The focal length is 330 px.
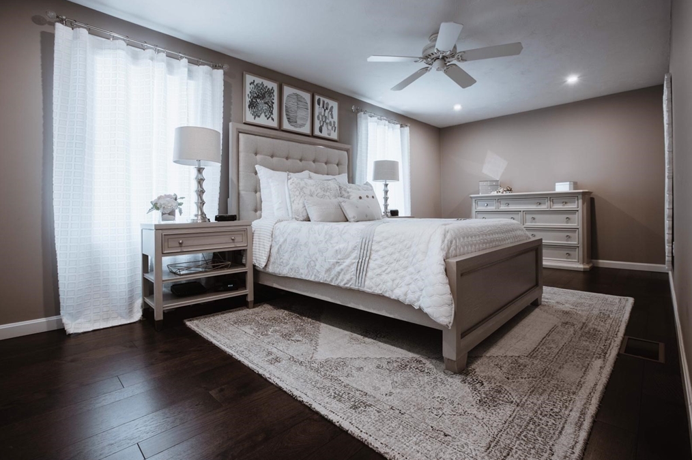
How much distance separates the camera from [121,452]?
1.12 metres

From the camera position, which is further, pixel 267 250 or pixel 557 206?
pixel 557 206

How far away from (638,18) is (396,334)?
328cm

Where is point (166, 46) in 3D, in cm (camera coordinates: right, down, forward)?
(-159, -164, 292)

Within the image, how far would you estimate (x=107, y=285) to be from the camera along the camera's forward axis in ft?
8.12

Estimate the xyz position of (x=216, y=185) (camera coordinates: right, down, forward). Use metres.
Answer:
(-1.22, -0.42, 3.10)

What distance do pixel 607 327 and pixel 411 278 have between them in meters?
1.56

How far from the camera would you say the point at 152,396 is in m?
1.47

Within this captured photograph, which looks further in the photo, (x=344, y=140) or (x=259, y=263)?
(x=344, y=140)

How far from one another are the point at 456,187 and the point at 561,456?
5499 millimetres

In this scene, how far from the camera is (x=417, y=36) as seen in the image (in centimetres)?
301

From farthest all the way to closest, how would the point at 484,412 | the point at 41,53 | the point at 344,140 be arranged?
1. the point at 344,140
2. the point at 41,53
3. the point at 484,412

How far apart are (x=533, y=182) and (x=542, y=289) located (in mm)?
2851

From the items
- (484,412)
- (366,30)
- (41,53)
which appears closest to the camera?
(484,412)

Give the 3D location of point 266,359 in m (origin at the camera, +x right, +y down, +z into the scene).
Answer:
(-0.44, 0.72, 1.81)

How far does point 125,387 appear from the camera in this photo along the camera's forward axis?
5.10 ft

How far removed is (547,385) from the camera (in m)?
1.51

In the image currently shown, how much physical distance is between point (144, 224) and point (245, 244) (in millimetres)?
764

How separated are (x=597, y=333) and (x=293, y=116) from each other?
3499 mm

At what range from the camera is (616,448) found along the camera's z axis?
111 cm

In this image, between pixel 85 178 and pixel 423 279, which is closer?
pixel 423 279

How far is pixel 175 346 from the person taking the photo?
203 cm

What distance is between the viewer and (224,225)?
8.76 ft
